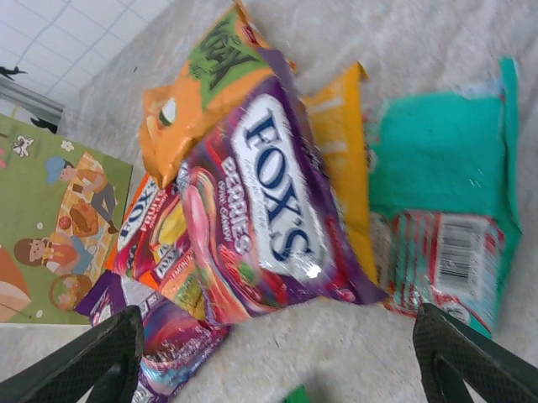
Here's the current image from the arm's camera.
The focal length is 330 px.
1. After a 180-degree roll of the camera about its lens axis, is the purple packet seen at x=271, y=248 pictured to the right or left of the barcode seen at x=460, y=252?
Right.
2. For a person facing the camera, which one is on their right, the barcode or the yellow-orange packet seen at x=333, y=108?
The yellow-orange packet.
3. If you cut the photo vertically between the teal packet seen at x=445, y=227 and the purple packet seen at x=271, y=248, would the purple packet seen at x=271, y=248 be on the left-hand piece?
Yes.
